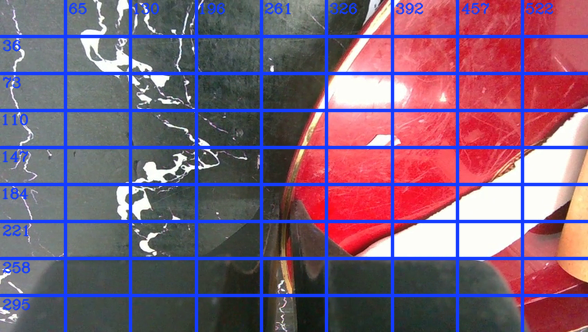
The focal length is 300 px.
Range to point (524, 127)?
That's 141 mm.

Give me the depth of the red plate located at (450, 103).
Around 130 mm.

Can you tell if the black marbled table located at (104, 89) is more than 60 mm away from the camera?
yes

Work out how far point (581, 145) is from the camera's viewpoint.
148 mm or so.

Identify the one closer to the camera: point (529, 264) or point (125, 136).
The closer one is point (125, 136).

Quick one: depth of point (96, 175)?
About 138 mm from the camera.

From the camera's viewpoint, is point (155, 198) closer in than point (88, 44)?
no

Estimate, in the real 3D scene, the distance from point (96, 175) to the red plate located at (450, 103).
Looks like 163 mm.

